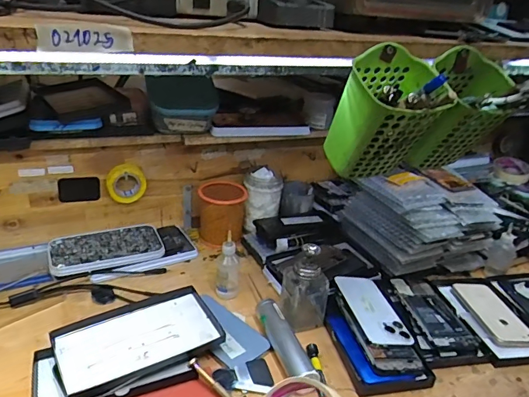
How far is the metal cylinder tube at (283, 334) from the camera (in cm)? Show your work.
Edges: (260, 301), (303, 376)
True size ~ 11.5 cm
Size in pixels = sqrt((303 - 260)**2 + (376 - 301)**2) = 86 px
Focal length ~ 440 px
Depth = focal length * true size / size in pixels = 440 * 11.5 / 86 = 58.8 cm
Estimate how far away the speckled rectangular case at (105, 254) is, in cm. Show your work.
Edges: (47, 259), (161, 239)
True size ~ 19.4 cm
Size in pixels = sqrt((161 - 47)**2 + (259 - 239)**2) = 116 px
Depth = focal length * true size / size in pixels = 440 * 19.4 / 116 = 73.6 cm
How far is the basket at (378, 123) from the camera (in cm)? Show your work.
Edges: (427, 62), (331, 167)
True size ~ 15.2 cm
Size in pixels = sqrt((427 - 331)**2 + (167 - 62)**2) = 142 px
Depth = focal length * true size / size in pixels = 440 * 15.2 / 142 = 47.1 cm
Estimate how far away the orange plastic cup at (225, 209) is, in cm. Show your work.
Edges: (218, 180), (218, 247)
True size ~ 12.1 cm
Size in pixels = 247 - 180 = 67 px
Depth = focal length * true size / size in pixels = 440 * 12.1 / 67 = 79.5 cm
